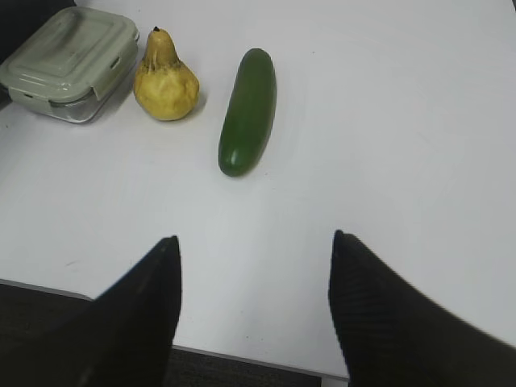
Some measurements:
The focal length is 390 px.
If the aim is to nudge the cucumber @ (250, 116) so it ends up further from the pear @ (165, 84), should the gripper contact the cucumber @ (250, 116) on its right or left side from the camera's perspective?
(A) left
(B) right
Answer: (A) left
Suppose the cucumber @ (250, 116) gets packed so it sits right over the pear @ (165, 84). In the photo, does the cucumber @ (250, 116) move left or right?
(A) right
(B) left
Answer: (B) left
